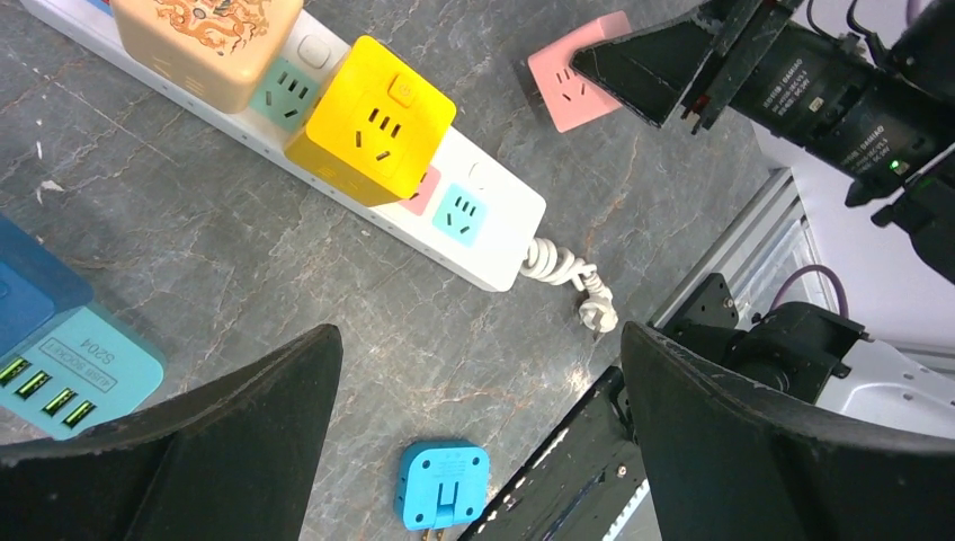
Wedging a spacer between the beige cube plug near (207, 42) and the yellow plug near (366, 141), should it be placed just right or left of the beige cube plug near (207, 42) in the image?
right
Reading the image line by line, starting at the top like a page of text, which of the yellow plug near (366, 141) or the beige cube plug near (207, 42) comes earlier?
the beige cube plug
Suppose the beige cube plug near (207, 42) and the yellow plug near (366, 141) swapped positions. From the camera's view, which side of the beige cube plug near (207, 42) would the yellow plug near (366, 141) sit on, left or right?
left
